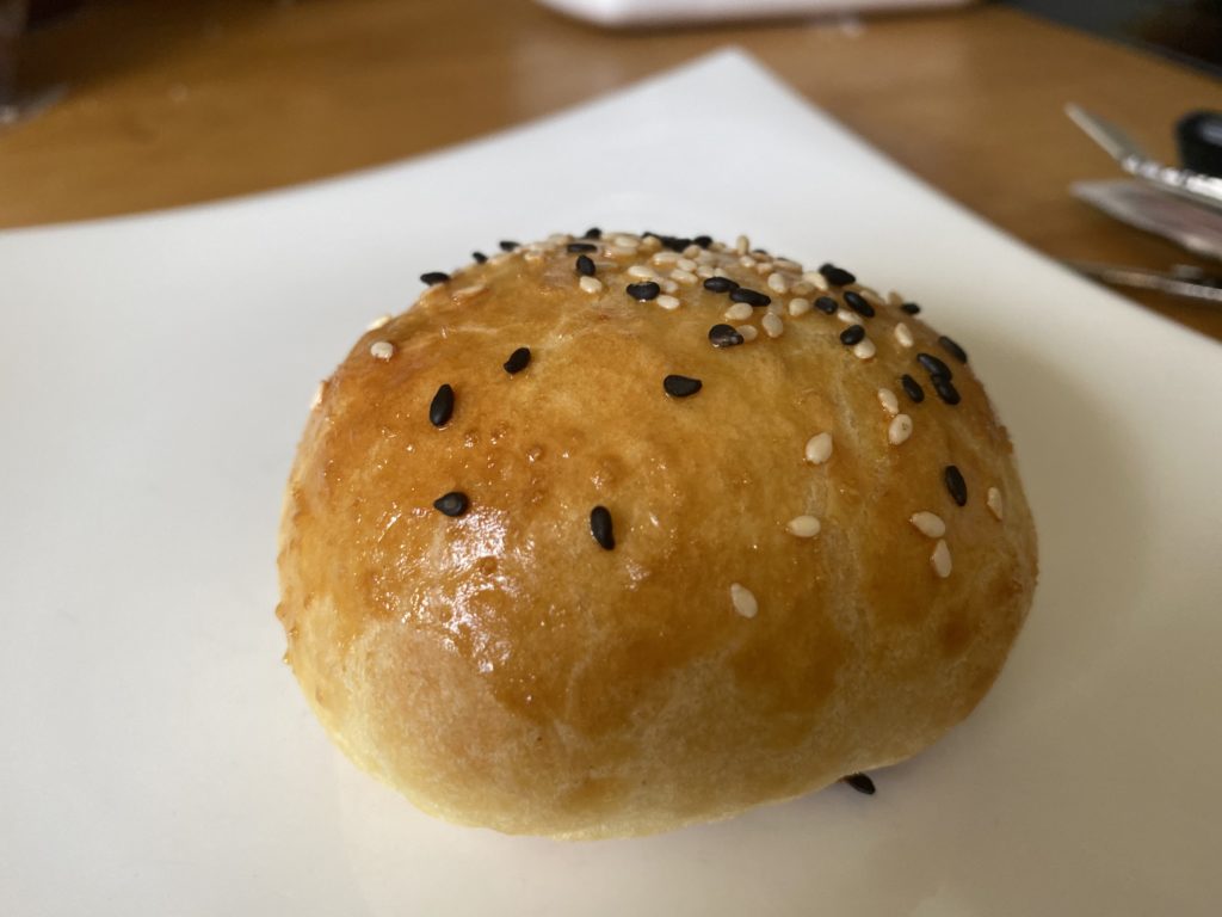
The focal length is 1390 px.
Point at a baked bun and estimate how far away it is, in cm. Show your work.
Pixel: (650, 536)
Endpoints: (284, 572), (1023, 499)
Size in pixels = √((1023 - 284)² + (572 - 499)²) = 743 px
Real size ≈ 6.6 cm
Depth = focal length · real size / size in pixels = 1390 · 6.6 / 743 = 12.3 cm
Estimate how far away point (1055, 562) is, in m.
0.15
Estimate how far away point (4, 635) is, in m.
0.15
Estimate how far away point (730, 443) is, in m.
0.12
